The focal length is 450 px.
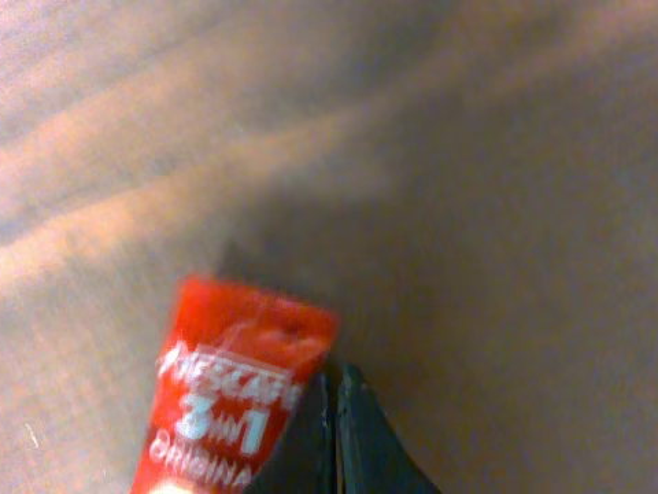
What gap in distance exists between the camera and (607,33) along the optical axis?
95 mm

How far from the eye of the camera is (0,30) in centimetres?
12.1

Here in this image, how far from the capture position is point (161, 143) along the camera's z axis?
11.0cm

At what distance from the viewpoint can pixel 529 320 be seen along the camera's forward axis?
0.093m

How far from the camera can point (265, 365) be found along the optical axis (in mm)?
93

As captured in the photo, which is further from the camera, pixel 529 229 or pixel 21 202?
pixel 21 202

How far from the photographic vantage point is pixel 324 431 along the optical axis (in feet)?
0.222

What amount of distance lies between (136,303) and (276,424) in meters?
0.045

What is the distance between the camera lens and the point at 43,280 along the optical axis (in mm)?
112

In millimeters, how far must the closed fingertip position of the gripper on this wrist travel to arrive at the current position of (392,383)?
15

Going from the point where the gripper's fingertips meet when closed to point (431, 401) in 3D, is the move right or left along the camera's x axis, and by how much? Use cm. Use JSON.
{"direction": "right", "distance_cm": 2.2}

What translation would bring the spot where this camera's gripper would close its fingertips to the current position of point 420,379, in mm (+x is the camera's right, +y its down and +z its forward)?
(20, -6, 0)

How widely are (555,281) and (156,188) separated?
0.094 meters

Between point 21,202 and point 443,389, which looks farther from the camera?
point 21,202

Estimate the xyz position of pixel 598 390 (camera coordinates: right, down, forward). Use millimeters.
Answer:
(54, 29, 89)

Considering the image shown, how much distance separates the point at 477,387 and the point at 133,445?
0.262 ft

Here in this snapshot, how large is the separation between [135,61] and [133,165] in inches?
1.08

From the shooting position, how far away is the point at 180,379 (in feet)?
0.311

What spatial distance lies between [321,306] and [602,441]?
6.3 centimetres

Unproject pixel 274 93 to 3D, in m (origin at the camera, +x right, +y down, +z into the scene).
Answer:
(-0.013, -0.037, 0.106)

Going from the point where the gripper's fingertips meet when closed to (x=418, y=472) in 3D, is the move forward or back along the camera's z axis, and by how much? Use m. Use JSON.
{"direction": "back", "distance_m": 0.038}

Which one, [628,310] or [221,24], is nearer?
[628,310]

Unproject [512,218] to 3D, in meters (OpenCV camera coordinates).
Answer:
(0.039, -0.006, 0.095)

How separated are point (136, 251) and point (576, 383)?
10.3cm

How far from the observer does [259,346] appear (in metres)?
0.094
